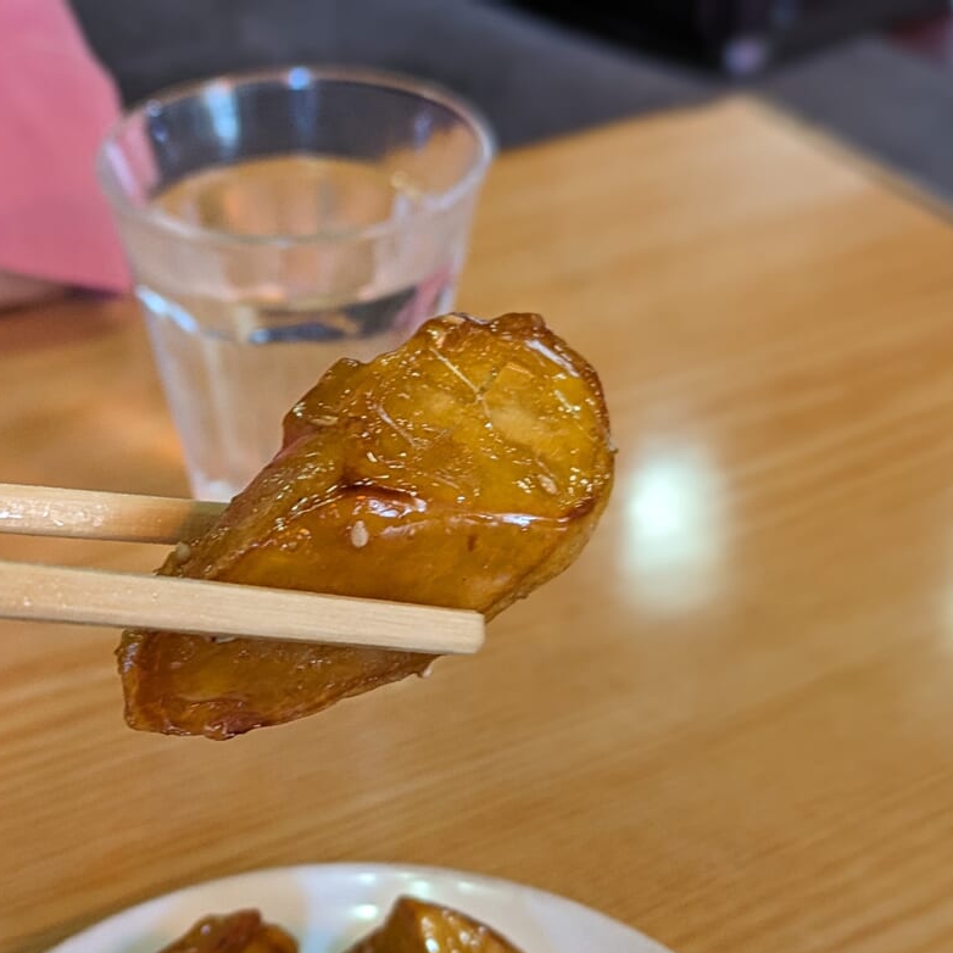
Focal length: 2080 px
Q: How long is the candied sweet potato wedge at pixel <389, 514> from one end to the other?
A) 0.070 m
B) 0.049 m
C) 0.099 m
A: A
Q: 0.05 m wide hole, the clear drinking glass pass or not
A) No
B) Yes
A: A
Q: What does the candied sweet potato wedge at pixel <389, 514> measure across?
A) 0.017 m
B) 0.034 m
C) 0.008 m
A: B
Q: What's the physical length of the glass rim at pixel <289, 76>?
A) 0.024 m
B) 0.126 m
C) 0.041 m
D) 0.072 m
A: D
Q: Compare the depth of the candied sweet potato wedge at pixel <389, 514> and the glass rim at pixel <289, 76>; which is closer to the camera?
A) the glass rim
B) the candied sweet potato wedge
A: B
